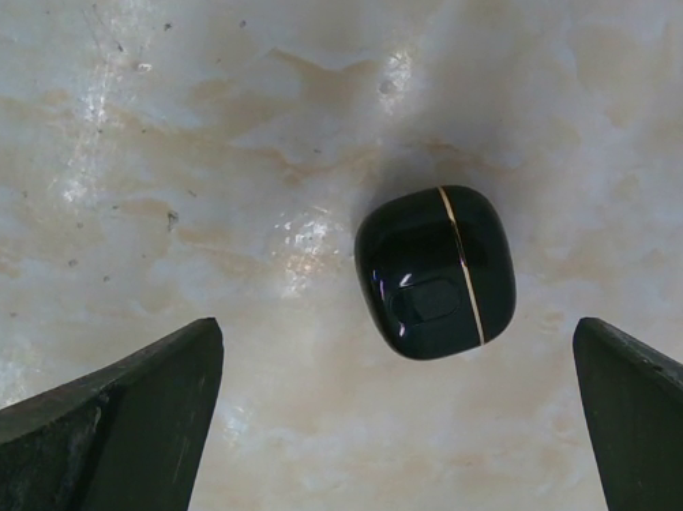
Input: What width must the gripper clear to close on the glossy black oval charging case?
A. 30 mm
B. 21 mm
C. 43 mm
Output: C
